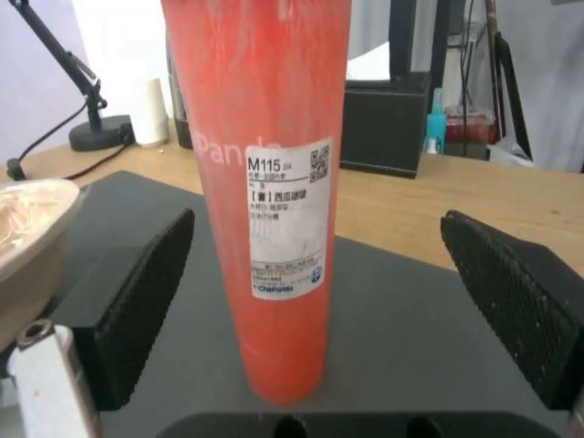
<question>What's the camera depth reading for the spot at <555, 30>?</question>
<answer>200.7 cm</answer>
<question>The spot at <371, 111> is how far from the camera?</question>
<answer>40.9 cm</answer>
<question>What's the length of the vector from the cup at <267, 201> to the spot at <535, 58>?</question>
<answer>282.2 cm</answer>
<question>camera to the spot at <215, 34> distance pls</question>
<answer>9.3 cm</answer>
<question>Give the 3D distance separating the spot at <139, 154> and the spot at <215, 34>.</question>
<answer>56.1 cm</answer>
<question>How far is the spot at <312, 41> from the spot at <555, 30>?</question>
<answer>277.1 cm</answer>
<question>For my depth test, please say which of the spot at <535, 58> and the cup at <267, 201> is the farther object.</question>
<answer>the spot at <535, 58></answer>
